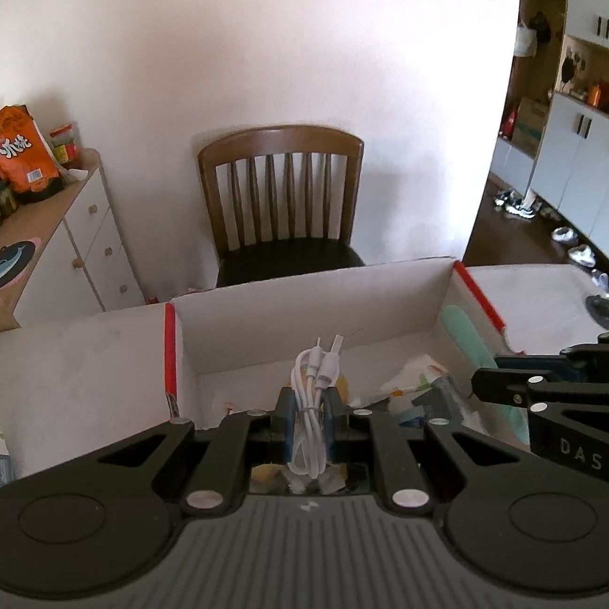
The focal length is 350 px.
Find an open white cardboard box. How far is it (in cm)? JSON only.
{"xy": [293, 323], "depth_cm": 33.2}
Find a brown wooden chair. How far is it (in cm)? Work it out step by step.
Position in the image: (281, 201)
Edges: (207, 212), (358, 190)
Apparent span = √((358 - 207)² + (212 - 190)²) = 153 px
True span ≈ 43.6 cm
Distance = focal length · true span / apparent span = 350 · 43.6 / 153 = 99.7 cm
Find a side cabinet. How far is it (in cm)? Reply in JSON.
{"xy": [87, 238], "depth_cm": 70.6}
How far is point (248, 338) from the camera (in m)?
0.331
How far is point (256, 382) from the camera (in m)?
0.351
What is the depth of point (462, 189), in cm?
114.3
